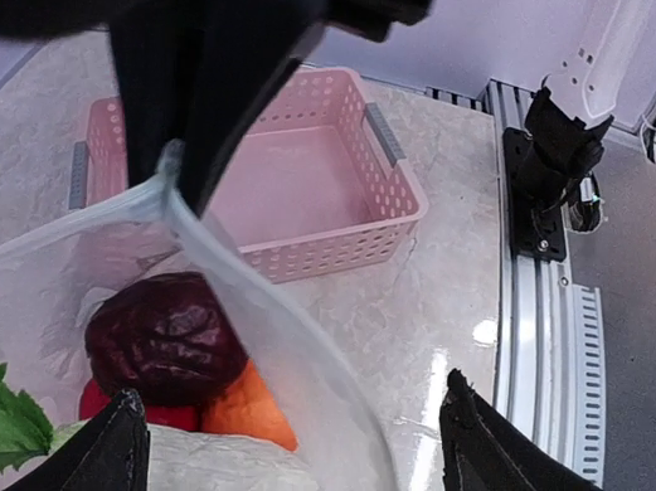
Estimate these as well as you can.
How far is the pink basket at (324,246) from my fingertips? [cm]
26
